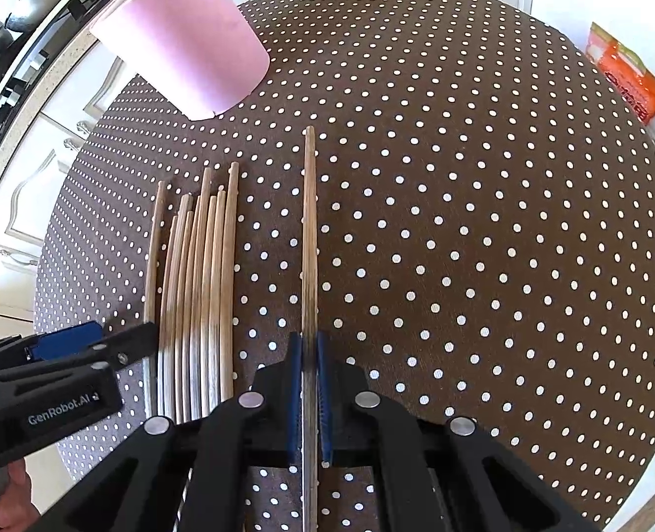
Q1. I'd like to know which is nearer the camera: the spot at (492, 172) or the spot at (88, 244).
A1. The spot at (492, 172).

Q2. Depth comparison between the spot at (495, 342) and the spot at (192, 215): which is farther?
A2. The spot at (192, 215).

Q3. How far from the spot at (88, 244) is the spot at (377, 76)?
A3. 25.4 cm.

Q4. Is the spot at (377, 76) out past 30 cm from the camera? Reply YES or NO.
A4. NO.

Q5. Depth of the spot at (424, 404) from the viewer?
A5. 10.9 cm.

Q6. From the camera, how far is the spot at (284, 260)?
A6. 14.2 cm.

